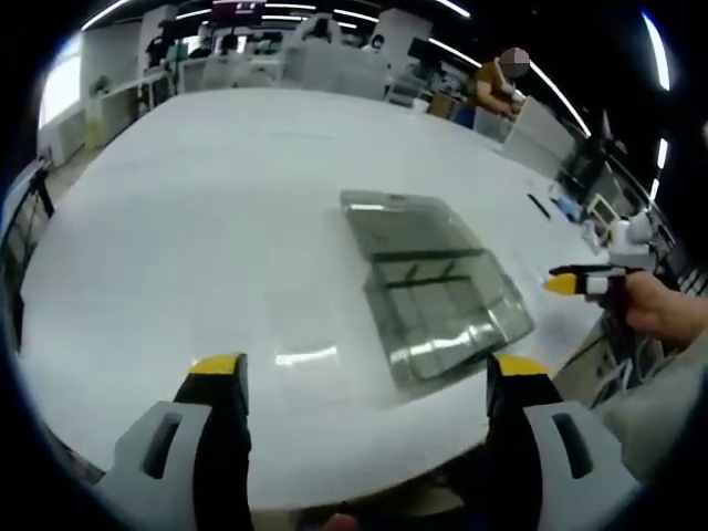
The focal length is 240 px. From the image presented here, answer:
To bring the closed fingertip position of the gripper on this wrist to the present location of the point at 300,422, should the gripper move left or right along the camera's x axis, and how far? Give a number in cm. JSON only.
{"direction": "left", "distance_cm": 4.6}

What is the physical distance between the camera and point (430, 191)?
0.42m

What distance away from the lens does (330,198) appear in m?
0.33

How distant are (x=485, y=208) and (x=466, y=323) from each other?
0.31 m

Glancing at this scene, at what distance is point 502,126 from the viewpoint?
120.5cm

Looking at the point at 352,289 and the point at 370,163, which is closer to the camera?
the point at 352,289

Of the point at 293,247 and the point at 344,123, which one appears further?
the point at 344,123

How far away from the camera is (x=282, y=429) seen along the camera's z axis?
0.13m

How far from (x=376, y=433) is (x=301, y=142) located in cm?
49.1

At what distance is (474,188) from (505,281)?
13.17 inches

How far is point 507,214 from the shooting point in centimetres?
47.1

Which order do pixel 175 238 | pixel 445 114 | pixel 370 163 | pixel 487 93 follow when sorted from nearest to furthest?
pixel 175 238 → pixel 370 163 → pixel 487 93 → pixel 445 114

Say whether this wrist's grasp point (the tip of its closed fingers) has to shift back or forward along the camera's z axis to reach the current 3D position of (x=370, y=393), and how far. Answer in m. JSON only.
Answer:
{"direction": "forward", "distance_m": 0.047}

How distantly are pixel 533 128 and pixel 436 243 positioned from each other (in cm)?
114.8

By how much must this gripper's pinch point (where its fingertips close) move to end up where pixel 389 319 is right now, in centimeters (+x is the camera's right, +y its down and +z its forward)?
(2.3, 0.0, 6.0)

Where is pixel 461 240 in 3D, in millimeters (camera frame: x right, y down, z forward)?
(131, -21, 298)

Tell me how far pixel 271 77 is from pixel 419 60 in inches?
104.41

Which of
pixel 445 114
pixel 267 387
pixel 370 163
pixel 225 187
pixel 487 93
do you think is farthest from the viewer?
pixel 445 114

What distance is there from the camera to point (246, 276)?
0.696 ft

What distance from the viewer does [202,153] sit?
0.34 meters

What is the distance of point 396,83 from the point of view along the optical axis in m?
2.32

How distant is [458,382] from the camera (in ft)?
0.63

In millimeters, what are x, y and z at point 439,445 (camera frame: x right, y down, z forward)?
(65, 164, 147)

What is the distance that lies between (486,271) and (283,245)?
0.24m

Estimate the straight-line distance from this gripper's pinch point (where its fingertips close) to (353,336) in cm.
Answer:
8.2

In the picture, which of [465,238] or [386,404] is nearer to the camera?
[386,404]

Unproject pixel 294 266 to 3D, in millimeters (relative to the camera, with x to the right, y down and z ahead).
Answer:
(-72, 10, 237)
